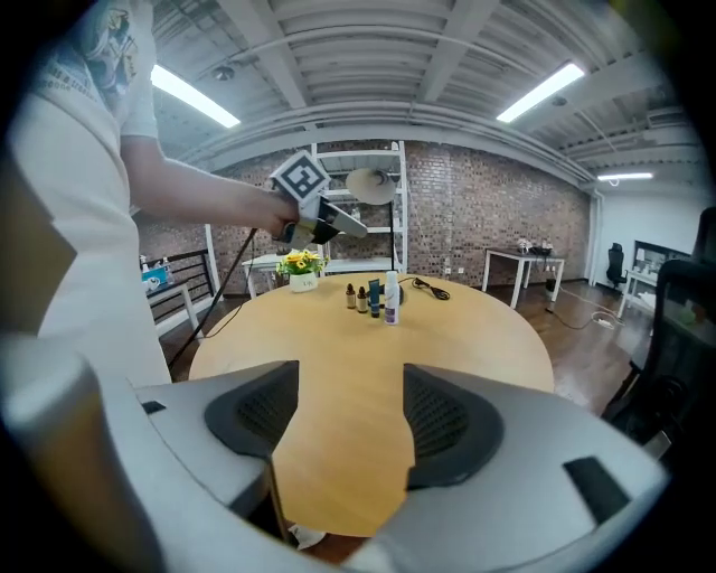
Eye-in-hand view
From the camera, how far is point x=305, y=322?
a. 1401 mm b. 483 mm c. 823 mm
b. 483 mm

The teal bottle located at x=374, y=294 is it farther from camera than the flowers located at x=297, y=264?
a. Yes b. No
b. No

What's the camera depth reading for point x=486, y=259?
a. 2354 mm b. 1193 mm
a. 2354 mm

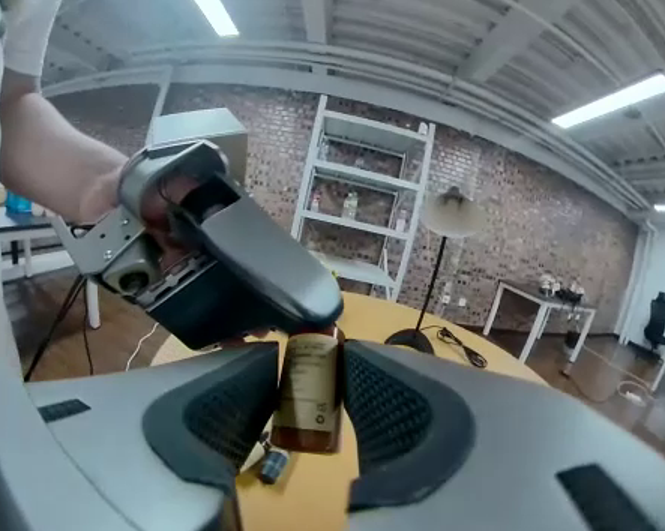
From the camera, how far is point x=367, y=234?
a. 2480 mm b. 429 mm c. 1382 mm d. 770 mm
a. 2480 mm

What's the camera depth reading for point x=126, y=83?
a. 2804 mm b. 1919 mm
b. 1919 mm

